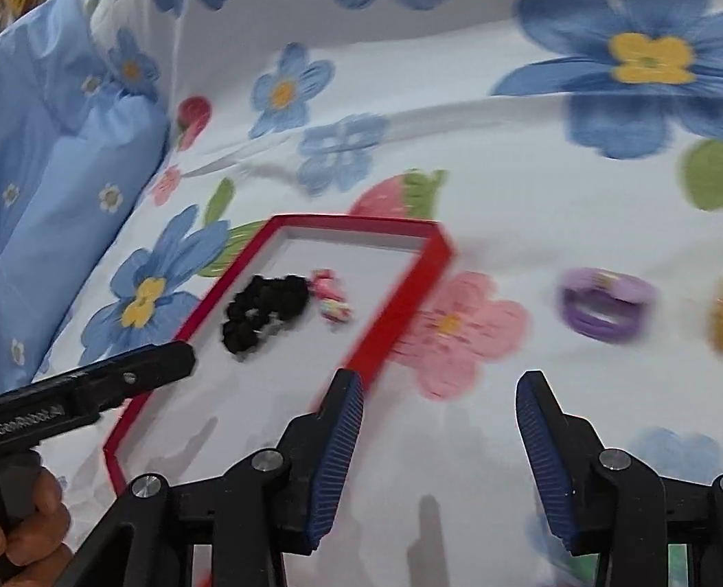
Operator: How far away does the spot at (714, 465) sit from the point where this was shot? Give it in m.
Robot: 0.12 m.
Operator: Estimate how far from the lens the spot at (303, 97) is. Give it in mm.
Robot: 478 mm.
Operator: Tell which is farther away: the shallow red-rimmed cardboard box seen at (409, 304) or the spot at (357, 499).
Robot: The shallow red-rimmed cardboard box seen at (409, 304).
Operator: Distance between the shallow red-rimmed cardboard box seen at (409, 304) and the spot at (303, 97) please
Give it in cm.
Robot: 35 cm.
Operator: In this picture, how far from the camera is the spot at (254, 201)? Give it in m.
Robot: 0.47 m.
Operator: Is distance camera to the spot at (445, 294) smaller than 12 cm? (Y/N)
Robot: N.
